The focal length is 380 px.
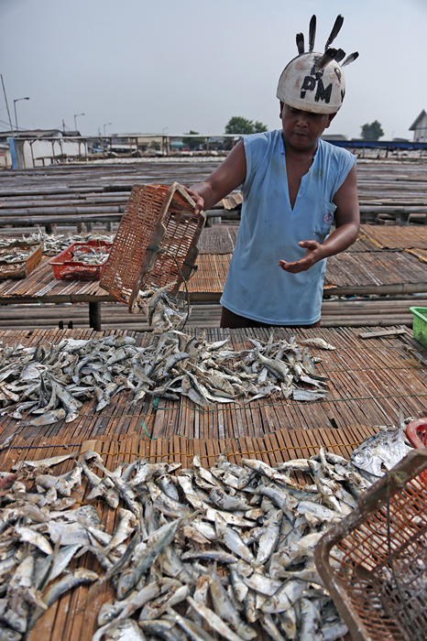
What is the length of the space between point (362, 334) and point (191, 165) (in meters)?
11.3

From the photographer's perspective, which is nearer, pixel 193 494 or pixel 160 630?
pixel 160 630

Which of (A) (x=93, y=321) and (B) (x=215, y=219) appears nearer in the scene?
(A) (x=93, y=321)

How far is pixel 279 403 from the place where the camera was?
259 cm

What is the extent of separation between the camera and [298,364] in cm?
290

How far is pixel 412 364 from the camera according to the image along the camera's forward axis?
3021 millimetres

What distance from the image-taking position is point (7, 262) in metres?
5.03

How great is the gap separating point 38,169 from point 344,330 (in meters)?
12.2

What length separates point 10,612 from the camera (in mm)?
1360

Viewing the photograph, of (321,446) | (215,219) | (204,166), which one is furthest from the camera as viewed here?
(204,166)

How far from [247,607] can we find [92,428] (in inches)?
53.3

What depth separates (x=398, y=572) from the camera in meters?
1.45

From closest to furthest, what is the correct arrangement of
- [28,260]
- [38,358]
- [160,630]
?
[160,630] < [38,358] < [28,260]

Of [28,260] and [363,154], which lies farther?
[363,154]

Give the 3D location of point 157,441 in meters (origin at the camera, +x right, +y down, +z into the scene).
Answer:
(-0.32, 0.70, 2.21)

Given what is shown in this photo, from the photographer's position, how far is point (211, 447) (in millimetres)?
2180

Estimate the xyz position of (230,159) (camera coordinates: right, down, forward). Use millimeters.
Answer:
(131, -1244, 2963)

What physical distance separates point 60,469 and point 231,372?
4.36 feet

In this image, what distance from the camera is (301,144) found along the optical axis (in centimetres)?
270

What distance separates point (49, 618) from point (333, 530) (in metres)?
1.08

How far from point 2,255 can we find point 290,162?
14.8 feet

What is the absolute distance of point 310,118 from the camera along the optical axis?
2.55 meters

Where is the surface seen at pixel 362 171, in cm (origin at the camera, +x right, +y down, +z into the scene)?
(462, -462, 1189)
